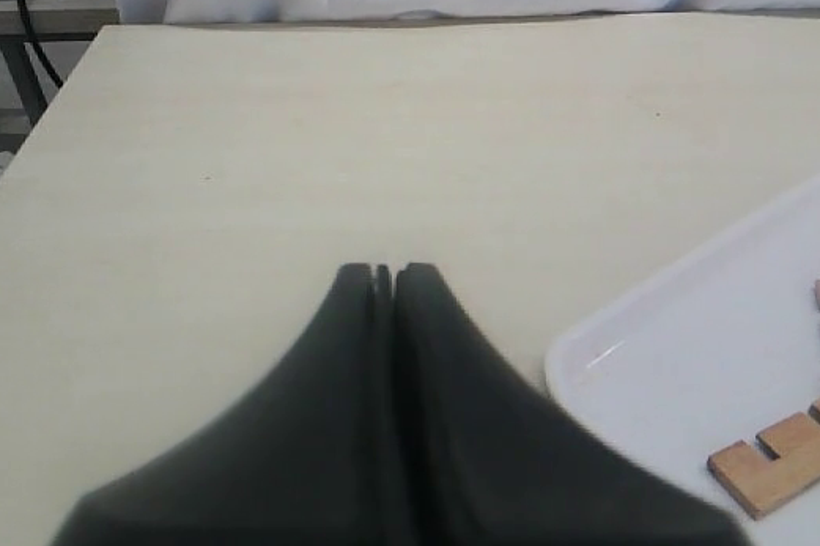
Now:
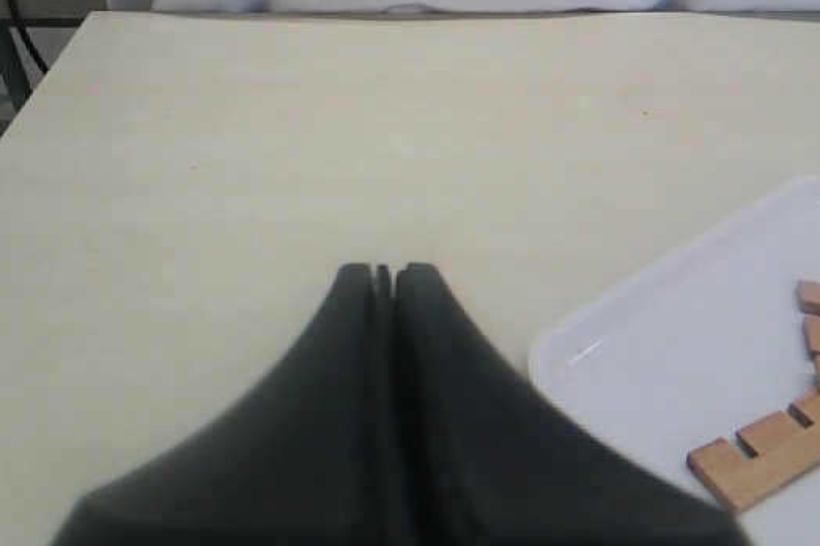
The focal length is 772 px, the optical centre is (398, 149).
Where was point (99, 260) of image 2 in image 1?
[115, 272]
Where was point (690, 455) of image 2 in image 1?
[710, 459]
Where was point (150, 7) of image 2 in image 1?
[161, 19]
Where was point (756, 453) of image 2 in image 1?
[777, 456]
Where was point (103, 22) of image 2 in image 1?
[115, 36]
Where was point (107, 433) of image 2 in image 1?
[125, 444]
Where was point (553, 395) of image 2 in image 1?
[570, 400]
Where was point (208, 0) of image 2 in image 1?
[219, 11]
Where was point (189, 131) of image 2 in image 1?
[202, 142]
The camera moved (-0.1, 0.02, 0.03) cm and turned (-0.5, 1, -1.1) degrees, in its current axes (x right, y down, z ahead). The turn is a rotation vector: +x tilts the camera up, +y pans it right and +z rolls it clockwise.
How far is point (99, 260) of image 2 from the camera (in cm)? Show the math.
Same point in image 1: (115, 272)
Lens distortion: small
Without the rotation = (115, 272) rotated by (0.5, -1, 1.1) degrees = (98, 260)
Parallax in x = 98 - 99 = -1 px, too small to triangulate
Depth: about 39.3 cm
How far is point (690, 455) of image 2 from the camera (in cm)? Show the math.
Same point in image 1: (710, 459)
Lens distortion: small
Without the rotation = (710, 459) rotated by (0.5, -1, 1.1) degrees = (688, 455)
Parallax in x = 688 - 690 = -2 px, too small to triangulate
Depth: about 30.2 cm
